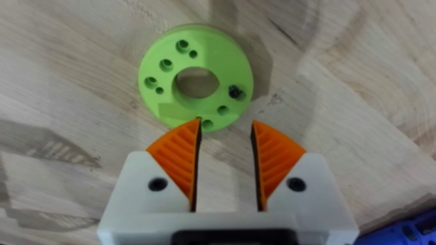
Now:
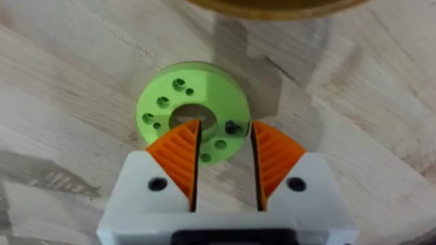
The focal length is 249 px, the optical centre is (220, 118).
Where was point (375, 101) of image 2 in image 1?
[376, 68]
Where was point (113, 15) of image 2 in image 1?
out of view
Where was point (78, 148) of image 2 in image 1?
[77, 116]
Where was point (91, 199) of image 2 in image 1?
[91, 169]
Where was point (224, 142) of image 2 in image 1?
[227, 108]
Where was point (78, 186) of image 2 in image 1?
[78, 156]
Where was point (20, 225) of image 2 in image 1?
[19, 197]
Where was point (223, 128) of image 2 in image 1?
[227, 93]
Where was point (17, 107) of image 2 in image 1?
[12, 72]
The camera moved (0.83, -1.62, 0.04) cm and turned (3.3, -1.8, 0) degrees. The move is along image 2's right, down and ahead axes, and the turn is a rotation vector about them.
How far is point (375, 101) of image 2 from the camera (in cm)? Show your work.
In image 1: (376, 68)
Lens distortion: small
With the camera's turn undone = (376, 68) rotated by (-3.3, 1.8, 0) degrees = (385, 82)
Shift in y = 82 - 101 = -19 px
Pixels from centre = 82 - 118 = -36 px
Depth = (focal length · move down - pixels from centre · move ahead) / shift = (249 · (-1.62) - (-36) · 0.04) / (-19) = (-403.38 - (-1.44)) / (-19) = -401.94 / (-19) = 21.2 cm
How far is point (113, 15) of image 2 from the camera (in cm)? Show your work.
In image 1: out of view, so can't triangulate
Estimated depth ≈ 17.0 cm
